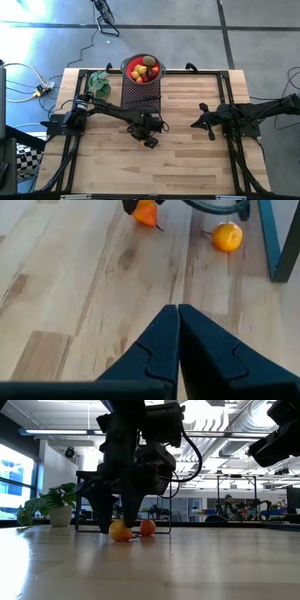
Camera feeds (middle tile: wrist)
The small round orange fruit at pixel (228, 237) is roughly 3 cm across.
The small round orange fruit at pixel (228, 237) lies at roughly 33 cm from the camera.
